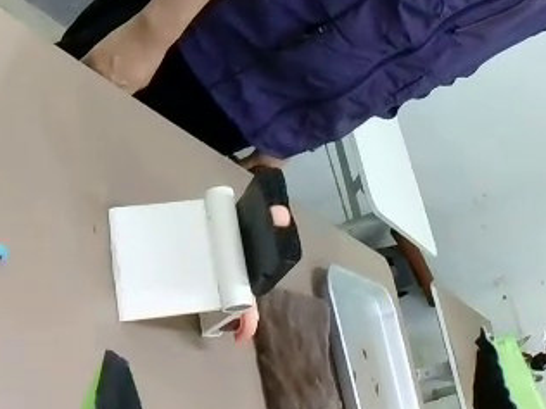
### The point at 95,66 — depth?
It's about 76.3 centimeters away.

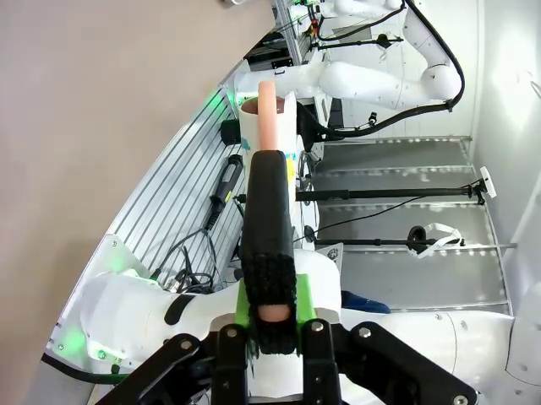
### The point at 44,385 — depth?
It's about 33.3 centimeters away.

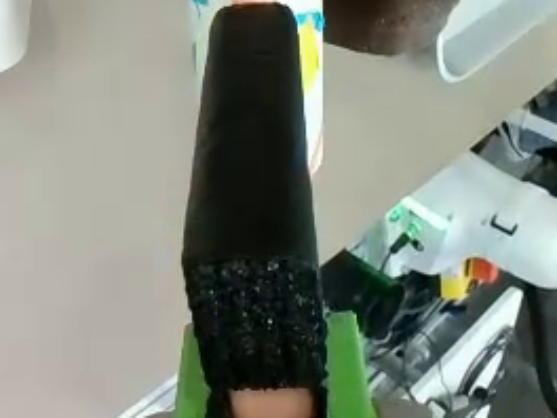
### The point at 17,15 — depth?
It's about 25.0 centimeters away.

